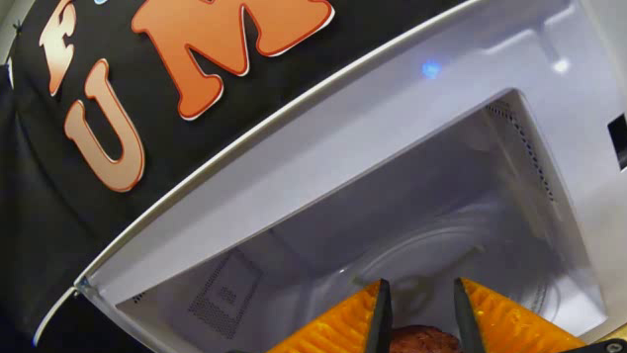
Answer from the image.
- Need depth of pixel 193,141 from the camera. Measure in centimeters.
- 57.3 centimeters.
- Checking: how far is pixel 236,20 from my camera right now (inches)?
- 18.4 inches.
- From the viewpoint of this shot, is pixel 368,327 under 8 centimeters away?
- No.
